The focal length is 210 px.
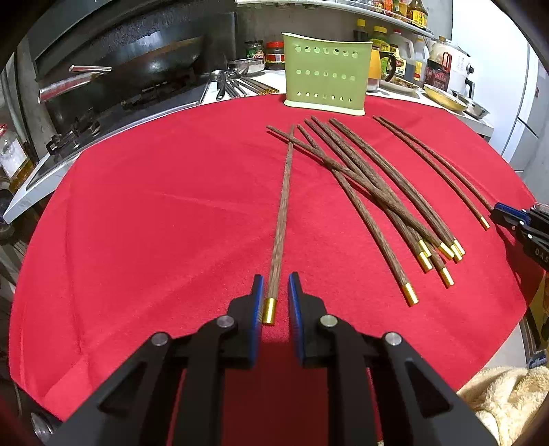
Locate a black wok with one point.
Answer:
(161, 65)

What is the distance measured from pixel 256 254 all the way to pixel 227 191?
72mm

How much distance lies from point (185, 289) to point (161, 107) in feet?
1.522

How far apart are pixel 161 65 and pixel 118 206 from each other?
1.345 ft

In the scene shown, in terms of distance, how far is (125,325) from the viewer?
0.114m

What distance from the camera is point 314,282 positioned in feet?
0.434

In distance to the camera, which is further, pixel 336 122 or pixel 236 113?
pixel 236 113

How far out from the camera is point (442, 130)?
29.2 centimetres

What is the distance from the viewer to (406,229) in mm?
147

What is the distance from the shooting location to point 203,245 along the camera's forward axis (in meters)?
0.153

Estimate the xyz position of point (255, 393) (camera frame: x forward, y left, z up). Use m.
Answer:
(0.092, 0.010, -0.090)

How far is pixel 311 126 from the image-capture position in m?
0.259

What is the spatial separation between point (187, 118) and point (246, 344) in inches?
14.49

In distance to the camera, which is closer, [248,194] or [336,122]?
[248,194]

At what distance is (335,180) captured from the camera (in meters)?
0.191

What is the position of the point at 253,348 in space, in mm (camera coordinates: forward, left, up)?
(66, 7, -41)

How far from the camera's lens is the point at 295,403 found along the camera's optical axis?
87mm

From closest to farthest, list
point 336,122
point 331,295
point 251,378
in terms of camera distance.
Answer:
point 251,378 → point 331,295 → point 336,122
